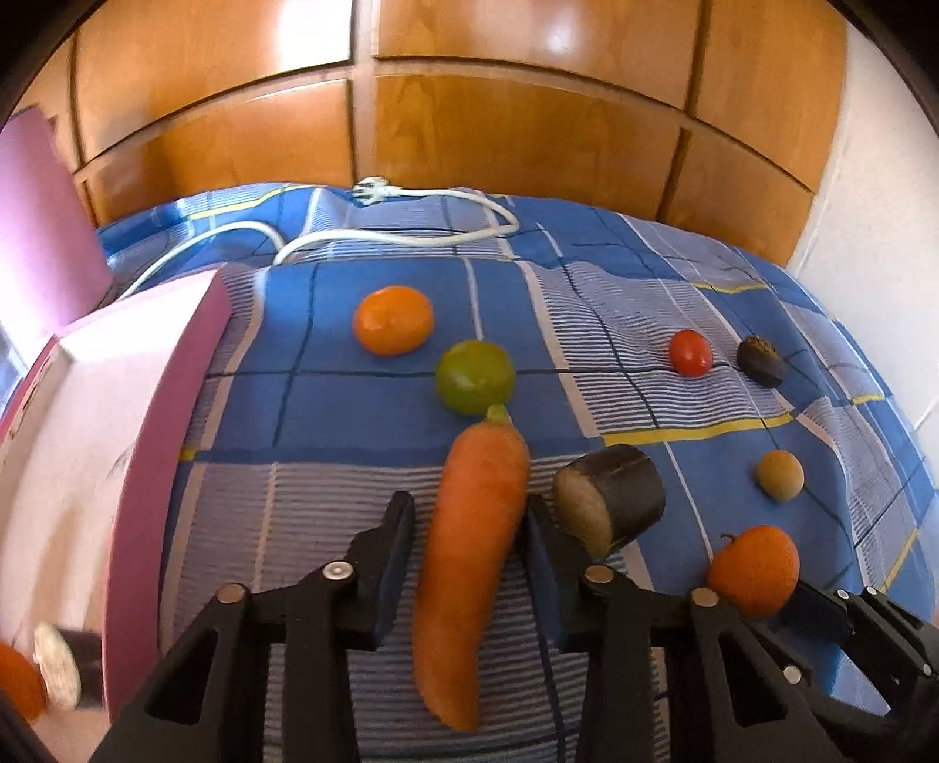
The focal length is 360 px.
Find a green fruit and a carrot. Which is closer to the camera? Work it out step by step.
Green fruit: at (476, 377), depth ≈ 13.7 cm
Carrot: at (470, 564), depth ≈ 9.3 cm
Depths: 9.3 < 13.7
Closer: carrot
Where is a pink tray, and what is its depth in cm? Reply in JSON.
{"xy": [159, 446], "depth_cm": 10.2}
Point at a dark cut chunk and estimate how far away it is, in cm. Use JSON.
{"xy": [611, 505], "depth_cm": 9.7}
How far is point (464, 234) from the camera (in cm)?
25.1
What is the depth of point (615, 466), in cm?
10.7
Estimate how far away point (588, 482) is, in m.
0.104
